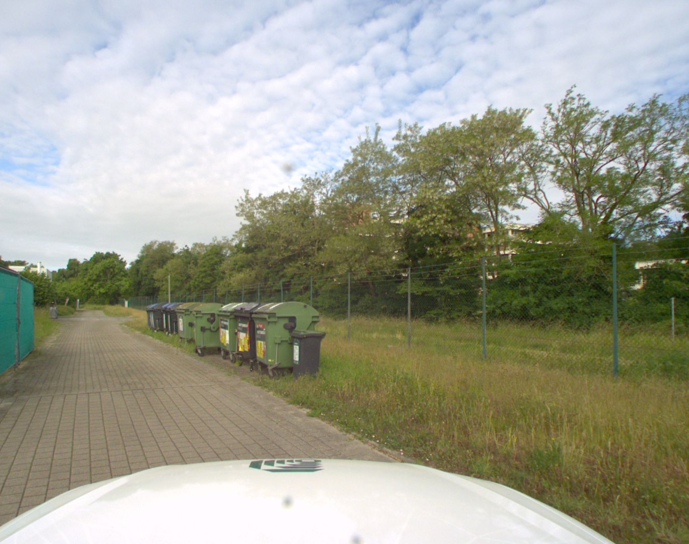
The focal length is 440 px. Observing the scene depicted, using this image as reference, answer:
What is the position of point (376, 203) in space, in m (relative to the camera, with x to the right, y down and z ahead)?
(1.92, -4.72, 32.07)

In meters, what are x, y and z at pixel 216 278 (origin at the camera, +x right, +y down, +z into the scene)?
(-22.77, 1.03, 74.48)

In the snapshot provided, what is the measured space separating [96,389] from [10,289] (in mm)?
2995

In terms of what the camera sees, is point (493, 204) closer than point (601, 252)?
No

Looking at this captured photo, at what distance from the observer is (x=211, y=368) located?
893cm

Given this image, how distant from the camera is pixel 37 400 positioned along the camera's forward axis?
18.6ft

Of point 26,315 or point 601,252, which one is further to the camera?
point 601,252

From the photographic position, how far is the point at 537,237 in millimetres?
25307

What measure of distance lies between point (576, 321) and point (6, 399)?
22491mm

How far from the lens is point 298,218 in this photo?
4739 centimetres

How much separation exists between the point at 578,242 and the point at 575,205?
266 centimetres

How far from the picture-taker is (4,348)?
7035mm

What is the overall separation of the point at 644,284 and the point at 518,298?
4791mm

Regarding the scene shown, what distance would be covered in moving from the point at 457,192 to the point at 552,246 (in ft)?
23.1

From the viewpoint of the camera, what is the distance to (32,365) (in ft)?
28.7

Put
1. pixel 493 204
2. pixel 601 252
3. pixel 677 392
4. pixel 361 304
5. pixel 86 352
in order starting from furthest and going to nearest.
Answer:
pixel 361 304, pixel 493 204, pixel 601 252, pixel 86 352, pixel 677 392

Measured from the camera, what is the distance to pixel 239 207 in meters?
51.2

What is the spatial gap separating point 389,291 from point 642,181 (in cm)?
1642

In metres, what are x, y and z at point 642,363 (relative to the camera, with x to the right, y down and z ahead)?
(5.66, 1.79, 9.50)

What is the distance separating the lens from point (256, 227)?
51.8 meters

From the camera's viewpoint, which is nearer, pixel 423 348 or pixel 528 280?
pixel 423 348

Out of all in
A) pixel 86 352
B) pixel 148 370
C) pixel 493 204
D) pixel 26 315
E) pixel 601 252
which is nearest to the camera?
pixel 148 370

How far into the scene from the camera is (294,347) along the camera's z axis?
771 centimetres
